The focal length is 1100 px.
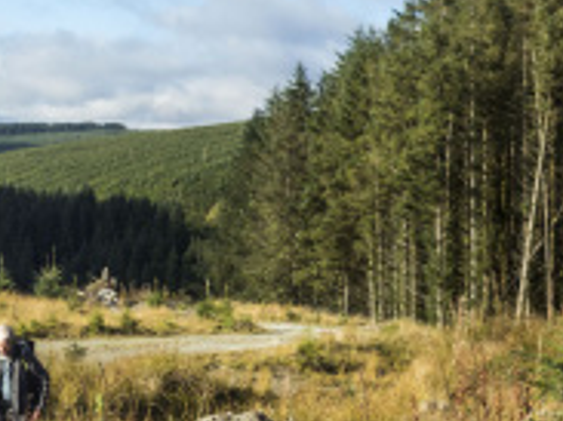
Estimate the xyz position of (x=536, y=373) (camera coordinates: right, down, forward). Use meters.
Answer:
(1.69, 1.16, 8.33)

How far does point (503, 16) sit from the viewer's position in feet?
135

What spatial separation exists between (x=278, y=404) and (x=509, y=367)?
4.02 meters

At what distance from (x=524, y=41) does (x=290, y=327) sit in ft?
51.6

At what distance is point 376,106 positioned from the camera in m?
45.3

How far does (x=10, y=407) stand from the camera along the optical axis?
30.7 ft

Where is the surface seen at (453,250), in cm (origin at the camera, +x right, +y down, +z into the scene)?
(590, 156, 4346)

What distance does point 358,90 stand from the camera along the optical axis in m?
49.7

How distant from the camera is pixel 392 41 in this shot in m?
47.6

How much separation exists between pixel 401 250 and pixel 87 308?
2226cm

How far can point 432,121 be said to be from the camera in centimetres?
4003

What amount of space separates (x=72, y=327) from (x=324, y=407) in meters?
10.7

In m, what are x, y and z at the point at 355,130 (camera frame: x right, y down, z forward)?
(2.77, -3.39, 50.25)

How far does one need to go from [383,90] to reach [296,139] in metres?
15.3

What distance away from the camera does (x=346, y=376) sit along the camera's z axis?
54.5ft

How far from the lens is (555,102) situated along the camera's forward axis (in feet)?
133

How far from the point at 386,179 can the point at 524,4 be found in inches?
324

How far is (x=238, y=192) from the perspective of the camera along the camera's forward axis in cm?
7335
